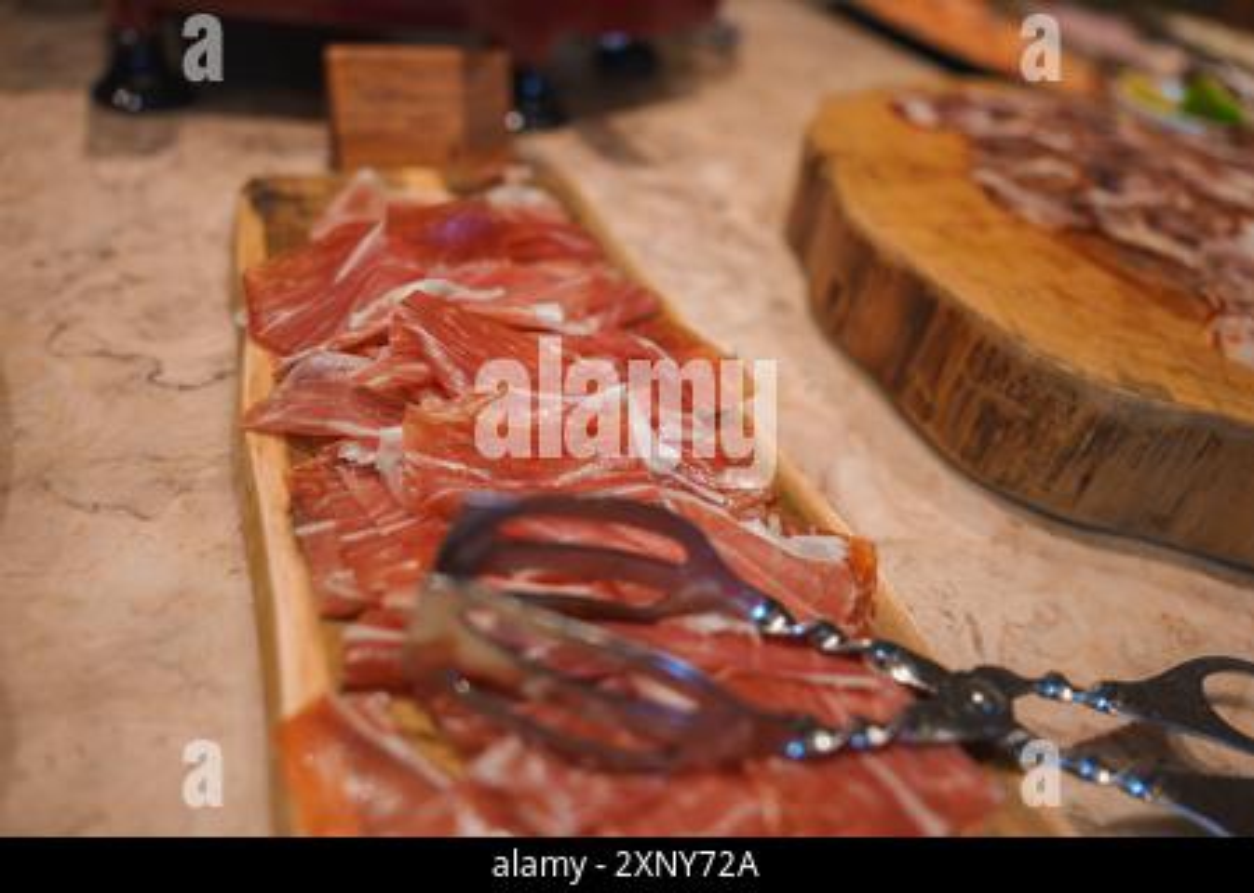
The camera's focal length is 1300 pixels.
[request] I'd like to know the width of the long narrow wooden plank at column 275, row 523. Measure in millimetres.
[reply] Around 185mm across.
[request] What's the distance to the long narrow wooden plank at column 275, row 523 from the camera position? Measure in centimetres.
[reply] The long narrow wooden plank at column 275, row 523 sits about 34.5cm away.
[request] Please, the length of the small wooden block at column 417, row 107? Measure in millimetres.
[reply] I'd put the small wooden block at column 417, row 107 at 75mm.
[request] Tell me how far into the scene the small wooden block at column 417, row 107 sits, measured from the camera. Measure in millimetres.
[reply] Approximately 548mm.
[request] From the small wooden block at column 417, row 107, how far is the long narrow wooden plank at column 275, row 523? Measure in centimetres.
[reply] The distance is about 26.1cm.
